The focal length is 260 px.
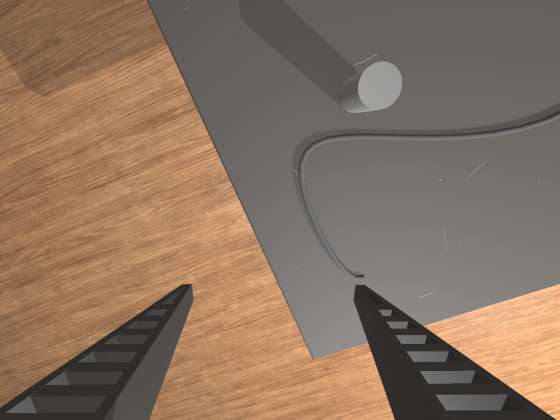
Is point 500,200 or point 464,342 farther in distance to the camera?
point 464,342

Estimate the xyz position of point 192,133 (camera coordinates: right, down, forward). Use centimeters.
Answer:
(-29.2, -25.6, 87.6)

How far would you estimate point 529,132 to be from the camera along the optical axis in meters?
0.293

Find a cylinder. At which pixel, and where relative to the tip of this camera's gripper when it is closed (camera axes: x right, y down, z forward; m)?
(371, 88), offset (0.078, -0.141, 0.079)

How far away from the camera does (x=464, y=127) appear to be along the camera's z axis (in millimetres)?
291

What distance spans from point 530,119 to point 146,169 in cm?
97.0

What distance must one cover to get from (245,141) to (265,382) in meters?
1.293

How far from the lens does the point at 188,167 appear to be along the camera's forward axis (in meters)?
0.912

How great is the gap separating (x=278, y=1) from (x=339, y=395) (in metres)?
1.513

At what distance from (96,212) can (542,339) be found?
193.7cm

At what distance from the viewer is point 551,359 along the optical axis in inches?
47.25

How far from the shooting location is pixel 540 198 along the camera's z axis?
317 mm

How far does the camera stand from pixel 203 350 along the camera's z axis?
1.167 meters

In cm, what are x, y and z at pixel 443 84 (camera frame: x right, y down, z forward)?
(17.3, -13.3, 27.7)

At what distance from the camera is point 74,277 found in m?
1.046

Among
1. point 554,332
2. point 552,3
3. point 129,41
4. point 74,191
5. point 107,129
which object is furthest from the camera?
point 554,332

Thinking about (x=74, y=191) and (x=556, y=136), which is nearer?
(x=556, y=136)

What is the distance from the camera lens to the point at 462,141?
29.5 cm
